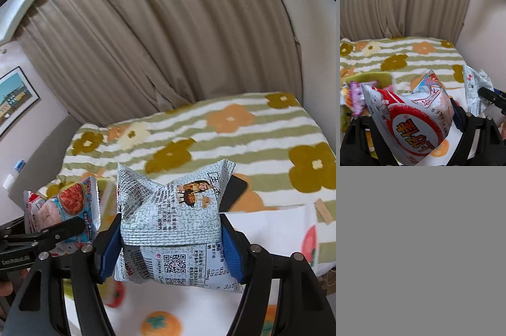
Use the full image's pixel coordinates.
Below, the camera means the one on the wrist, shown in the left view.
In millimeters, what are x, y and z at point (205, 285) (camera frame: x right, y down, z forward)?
(28, 84, 88)

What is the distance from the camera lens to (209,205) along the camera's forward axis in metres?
0.102

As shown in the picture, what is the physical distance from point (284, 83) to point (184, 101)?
88.1cm

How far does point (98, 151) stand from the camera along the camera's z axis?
1202 millimetres

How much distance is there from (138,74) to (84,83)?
0.608 meters

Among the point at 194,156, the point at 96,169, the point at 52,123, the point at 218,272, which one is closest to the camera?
the point at 218,272

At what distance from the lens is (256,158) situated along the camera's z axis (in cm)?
61.8

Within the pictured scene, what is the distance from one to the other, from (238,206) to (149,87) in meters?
1.147

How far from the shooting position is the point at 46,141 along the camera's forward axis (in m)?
1.202

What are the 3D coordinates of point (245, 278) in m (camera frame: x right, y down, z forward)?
(0.038, 0.053, 0.056)

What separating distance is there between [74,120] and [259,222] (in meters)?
1.855

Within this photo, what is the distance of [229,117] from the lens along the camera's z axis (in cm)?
86.6

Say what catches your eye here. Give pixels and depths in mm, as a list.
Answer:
- bed [221, 140]: 781 mm
- black phone [234, 191]: 575 mm
- grey snack bag [172, 219]: 97 mm

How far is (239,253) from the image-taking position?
6.8 cm

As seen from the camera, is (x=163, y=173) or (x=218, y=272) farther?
(x=163, y=173)

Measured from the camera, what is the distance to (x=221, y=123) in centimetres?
86.5

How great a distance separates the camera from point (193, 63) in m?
1.023

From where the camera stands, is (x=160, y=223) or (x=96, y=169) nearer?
(x=160, y=223)
